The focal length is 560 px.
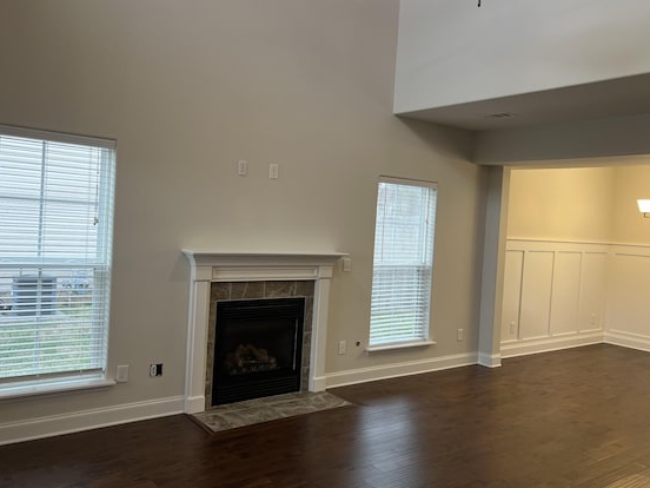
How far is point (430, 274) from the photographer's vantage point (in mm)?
5883

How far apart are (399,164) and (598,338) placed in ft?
15.3

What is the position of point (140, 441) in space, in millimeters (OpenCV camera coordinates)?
(-1225, 1311, 3695)

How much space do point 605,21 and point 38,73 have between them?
3.70 m

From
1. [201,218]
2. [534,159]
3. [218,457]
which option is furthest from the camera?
[534,159]

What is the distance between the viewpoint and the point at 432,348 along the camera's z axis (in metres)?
5.98

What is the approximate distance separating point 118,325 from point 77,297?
13.5 inches

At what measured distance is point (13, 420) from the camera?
11.6ft

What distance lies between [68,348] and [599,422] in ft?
13.6

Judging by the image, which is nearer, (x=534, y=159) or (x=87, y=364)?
(x=87, y=364)

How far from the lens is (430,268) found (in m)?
5.87

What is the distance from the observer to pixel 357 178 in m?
5.16

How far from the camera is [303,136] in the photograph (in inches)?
187

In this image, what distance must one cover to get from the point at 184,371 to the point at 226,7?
2807 mm

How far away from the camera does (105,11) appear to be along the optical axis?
3719mm

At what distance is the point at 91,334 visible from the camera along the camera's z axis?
387 cm

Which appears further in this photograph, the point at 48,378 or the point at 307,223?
the point at 307,223

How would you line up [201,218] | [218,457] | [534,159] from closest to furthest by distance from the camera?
[218,457]
[201,218]
[534,159]

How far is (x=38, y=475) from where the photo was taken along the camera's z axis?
3141 mm

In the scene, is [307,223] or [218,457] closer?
[218,457]

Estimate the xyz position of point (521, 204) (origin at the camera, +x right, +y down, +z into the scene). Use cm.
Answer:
(242, -49, 687)

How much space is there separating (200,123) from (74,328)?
172 cm

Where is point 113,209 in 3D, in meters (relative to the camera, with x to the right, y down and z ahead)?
(-1.46, -0.24, 3.84)
